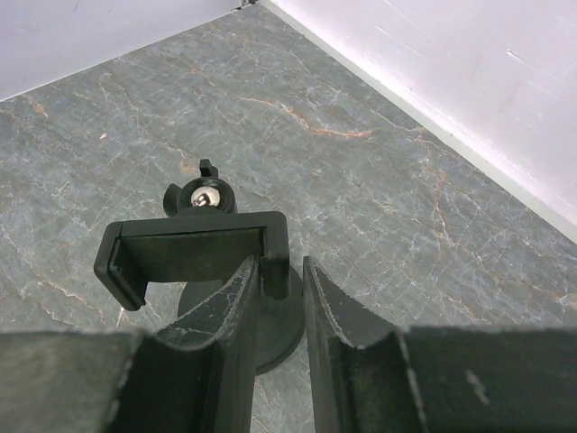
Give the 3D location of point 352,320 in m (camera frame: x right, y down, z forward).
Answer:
(0.015, 0.025, 0.084)

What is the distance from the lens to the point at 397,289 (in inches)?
12.64

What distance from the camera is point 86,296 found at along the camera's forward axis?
12.74 inches

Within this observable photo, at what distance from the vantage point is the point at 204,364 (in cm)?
5.2

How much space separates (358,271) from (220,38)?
1.387 ft

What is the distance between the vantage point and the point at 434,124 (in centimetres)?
43.2

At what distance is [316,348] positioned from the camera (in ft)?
0.333

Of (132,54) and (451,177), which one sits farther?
(132,54)

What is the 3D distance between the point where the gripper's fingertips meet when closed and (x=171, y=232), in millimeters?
47

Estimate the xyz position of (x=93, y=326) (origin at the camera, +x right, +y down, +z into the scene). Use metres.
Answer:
(-0.171, 0.096, 0.309)

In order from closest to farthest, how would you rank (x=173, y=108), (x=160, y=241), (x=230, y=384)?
(x=230, y=384), (x=160, y=241), (x=173, y=108)

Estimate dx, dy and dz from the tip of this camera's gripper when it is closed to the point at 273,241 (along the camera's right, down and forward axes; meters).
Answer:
(-0.003, -0.011, -0.013)

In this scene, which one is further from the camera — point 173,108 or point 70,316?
point 173,108

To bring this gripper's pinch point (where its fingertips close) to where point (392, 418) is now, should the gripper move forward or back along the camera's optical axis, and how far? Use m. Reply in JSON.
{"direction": "back", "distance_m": 0.105}

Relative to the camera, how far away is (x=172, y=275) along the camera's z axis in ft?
0.503

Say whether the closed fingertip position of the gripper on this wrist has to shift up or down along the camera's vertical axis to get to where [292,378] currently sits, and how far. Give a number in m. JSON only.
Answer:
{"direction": "down", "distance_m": 0.109}

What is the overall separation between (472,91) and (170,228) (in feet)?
1.265

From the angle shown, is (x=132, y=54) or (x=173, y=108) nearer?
(x=173, y=108)

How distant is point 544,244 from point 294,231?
246 millimetres

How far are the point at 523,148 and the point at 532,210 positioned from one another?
0.068 m

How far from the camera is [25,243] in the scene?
355 millimetres

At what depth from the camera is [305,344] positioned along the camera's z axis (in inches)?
11.69

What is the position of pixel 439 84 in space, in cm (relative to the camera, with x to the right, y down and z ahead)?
(18.4, -16.0, 42.3)

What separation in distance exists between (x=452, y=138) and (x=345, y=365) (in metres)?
0.427

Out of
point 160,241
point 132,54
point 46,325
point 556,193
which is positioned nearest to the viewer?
point 160,241

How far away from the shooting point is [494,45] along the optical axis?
34.8 centimetres

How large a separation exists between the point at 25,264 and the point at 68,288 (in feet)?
0.188
